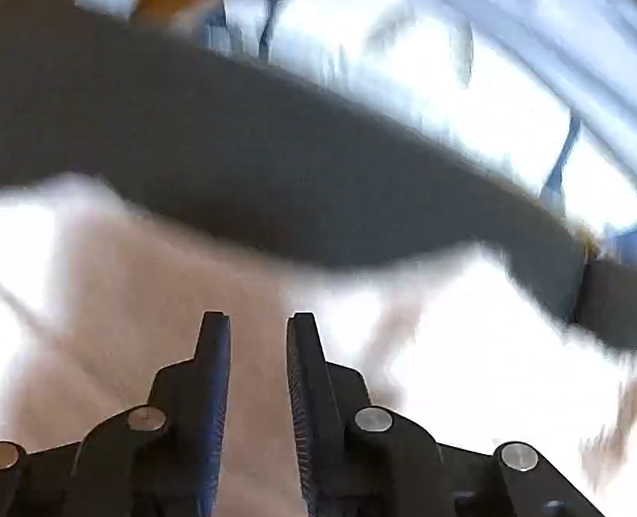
Input: How much farther from the camera is the point at (x=265, y=204) than the point at (x=522, y=431)?
Output: 5.3 centimetres
Input: Verify: the point at (x=184, y=424) has smaller depth from the camera than the point at pixel (x=116, y=293). Yes or no?
Output: Yes
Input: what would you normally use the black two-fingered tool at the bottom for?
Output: it's for grasping and picking things up.
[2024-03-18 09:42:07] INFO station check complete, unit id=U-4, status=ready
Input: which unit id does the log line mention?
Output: U-4
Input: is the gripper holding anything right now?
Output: no, its fingers are apart with nothing between them.
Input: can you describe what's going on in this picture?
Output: a two-fingered black gripper points up from the bottom of the frame over a pale, pinkish-beige surface with bright patches of light. a wide dark grey shape, blurry and slanted, crosses the view above it. behind that it's very bright, with some out-of-focus bluish and orange bits near the top.
